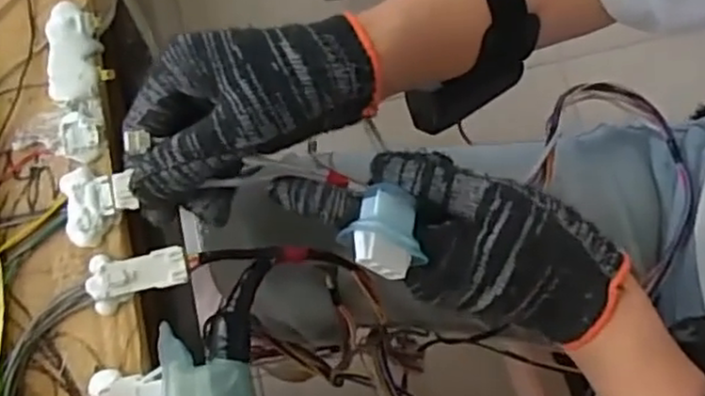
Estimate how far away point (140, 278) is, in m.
0.298
